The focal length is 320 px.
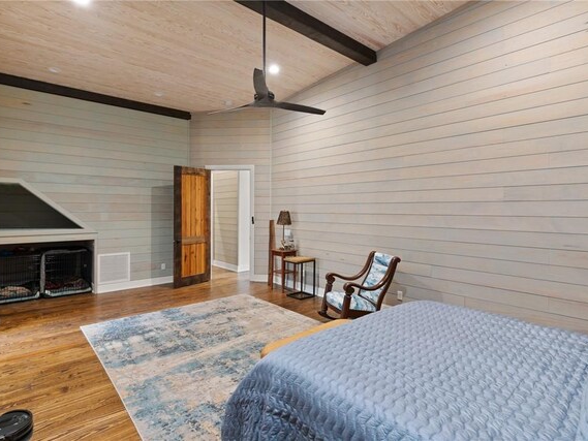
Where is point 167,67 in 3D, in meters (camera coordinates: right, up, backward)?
(-1.71, 2.07, -4.34)

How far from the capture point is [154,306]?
4.53 m

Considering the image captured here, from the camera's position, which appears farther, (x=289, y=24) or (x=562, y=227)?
(x=289, y=24)

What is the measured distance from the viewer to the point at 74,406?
224cm

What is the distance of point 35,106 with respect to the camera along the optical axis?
476cm

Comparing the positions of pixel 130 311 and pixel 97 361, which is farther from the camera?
pixel 130 311

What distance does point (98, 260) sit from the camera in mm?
5261

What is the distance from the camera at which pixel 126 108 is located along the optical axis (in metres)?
5.57

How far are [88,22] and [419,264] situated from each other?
14.4 feet

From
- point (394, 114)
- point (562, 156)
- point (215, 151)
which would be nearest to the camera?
point (562, 156)

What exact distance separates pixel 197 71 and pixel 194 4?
1481 millimetres

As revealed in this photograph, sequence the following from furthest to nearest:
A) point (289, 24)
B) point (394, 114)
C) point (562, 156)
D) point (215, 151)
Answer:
point (215, 151) → point (394, 114) → point (289, 24) → point (562, 156)

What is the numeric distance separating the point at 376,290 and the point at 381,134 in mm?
1937

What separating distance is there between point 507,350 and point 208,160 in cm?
565

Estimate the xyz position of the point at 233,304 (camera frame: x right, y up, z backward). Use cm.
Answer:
(-87, -119, -460)

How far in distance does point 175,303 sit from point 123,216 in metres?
2.00

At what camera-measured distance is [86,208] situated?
5.22m

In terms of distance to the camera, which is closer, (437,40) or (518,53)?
(518,53)

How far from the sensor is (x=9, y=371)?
2696 millimetres

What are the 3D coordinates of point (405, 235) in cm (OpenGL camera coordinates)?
(132, -18, -389)

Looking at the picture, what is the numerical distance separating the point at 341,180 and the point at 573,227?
8.62ft

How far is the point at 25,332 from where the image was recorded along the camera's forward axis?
354 cm

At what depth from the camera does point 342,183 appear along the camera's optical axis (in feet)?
15.3
